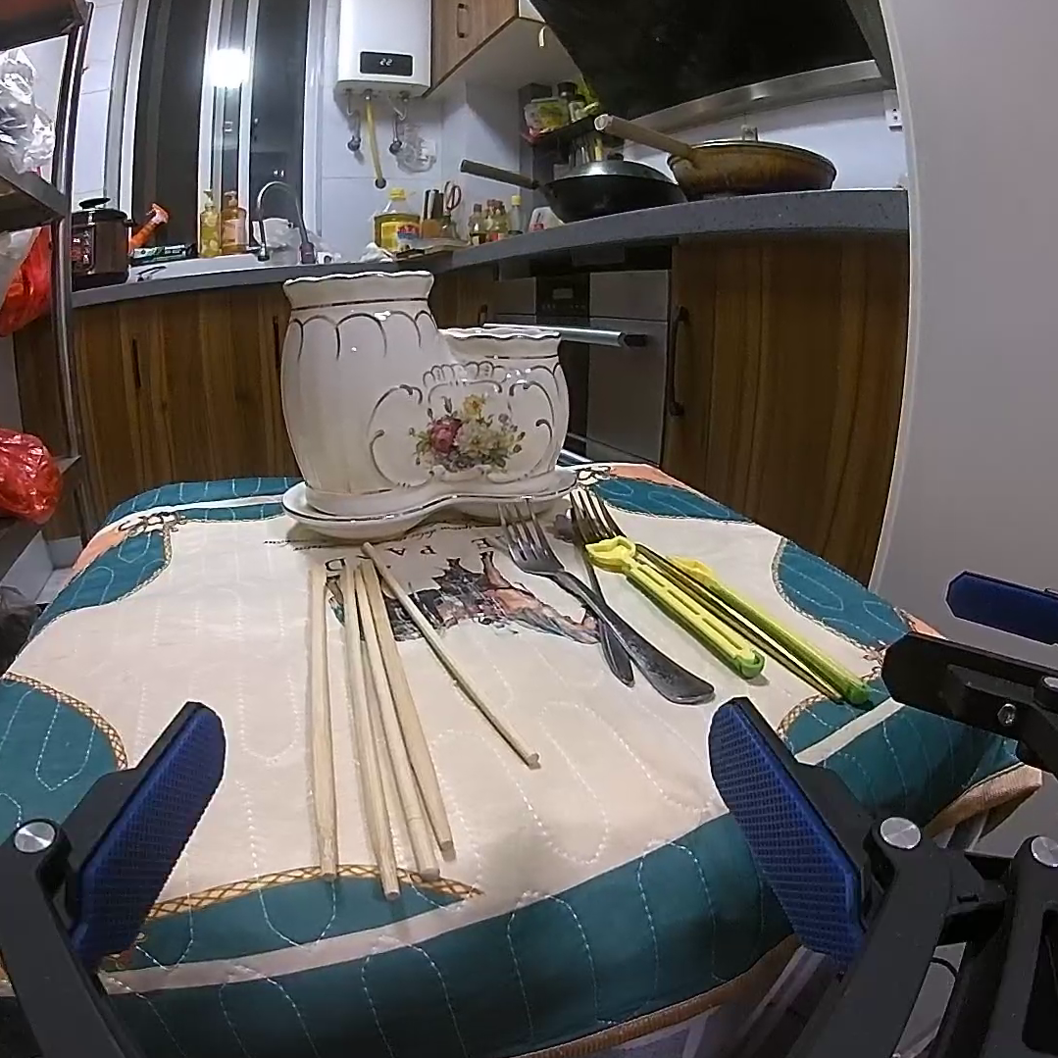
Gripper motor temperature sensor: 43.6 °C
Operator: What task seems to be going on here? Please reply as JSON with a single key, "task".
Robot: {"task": "putting chopsticks and cutlery into a ceramic holder"}
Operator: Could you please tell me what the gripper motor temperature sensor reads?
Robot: The gripper motor temperature sensor reads 43.6 °C.
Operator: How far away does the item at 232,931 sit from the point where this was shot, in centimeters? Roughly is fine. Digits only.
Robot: 12
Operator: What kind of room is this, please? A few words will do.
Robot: A home kitchen
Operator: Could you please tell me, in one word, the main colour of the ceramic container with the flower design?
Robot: White
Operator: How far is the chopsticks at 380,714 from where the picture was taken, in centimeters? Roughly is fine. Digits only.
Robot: 20
